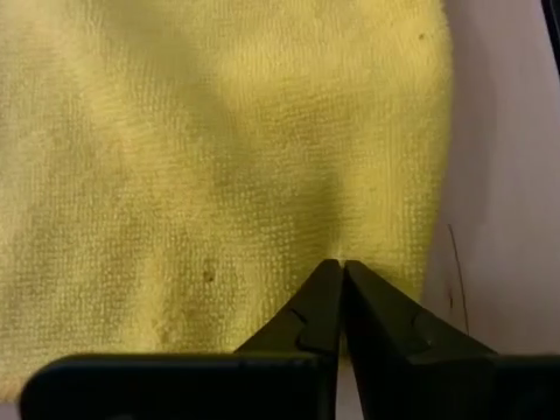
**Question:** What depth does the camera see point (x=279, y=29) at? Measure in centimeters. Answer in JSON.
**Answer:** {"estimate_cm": 11.7}

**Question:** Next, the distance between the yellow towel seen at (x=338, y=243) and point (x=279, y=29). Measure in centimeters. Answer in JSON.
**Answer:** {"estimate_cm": 6.8}

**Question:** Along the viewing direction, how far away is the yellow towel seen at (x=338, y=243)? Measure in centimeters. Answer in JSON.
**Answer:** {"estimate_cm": 10.7}

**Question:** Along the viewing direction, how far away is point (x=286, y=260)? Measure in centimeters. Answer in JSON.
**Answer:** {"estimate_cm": 10.5}

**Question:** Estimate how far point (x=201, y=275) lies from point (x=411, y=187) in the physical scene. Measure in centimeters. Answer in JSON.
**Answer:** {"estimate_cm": 6.4}

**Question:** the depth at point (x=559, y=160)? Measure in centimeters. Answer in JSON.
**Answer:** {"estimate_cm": 10.5}

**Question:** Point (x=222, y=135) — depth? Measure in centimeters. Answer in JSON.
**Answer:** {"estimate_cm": 11.1}

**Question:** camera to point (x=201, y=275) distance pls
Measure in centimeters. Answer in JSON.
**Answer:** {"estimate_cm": 10.9}

